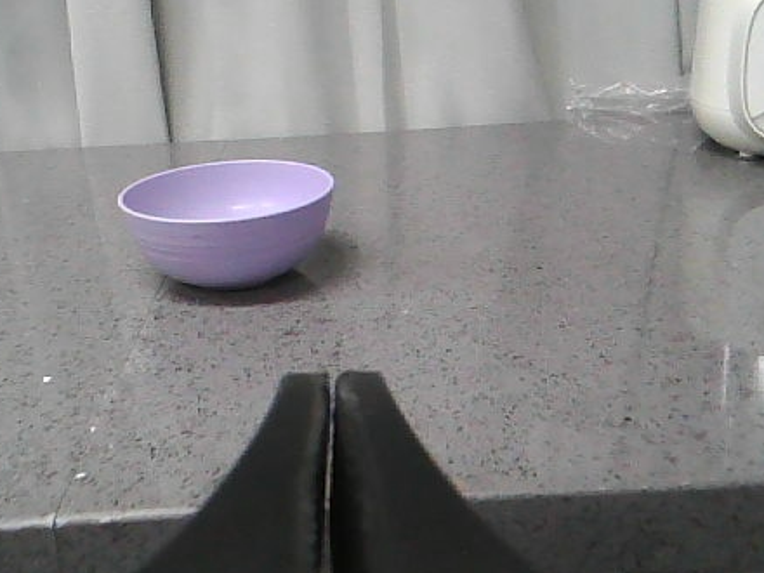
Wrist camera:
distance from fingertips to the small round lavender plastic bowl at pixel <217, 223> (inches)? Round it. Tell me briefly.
The small round lavender plastic bowl at pixel <217, 223> lies roughly 14 inches from the fingertips.
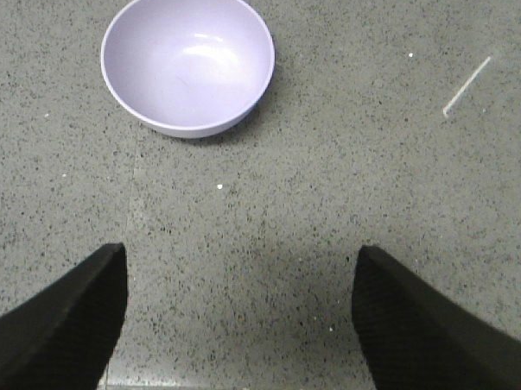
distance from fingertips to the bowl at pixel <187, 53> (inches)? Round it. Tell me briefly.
The bowl at pixel <187, 53> lies roughly 12 inches from the fingertips.
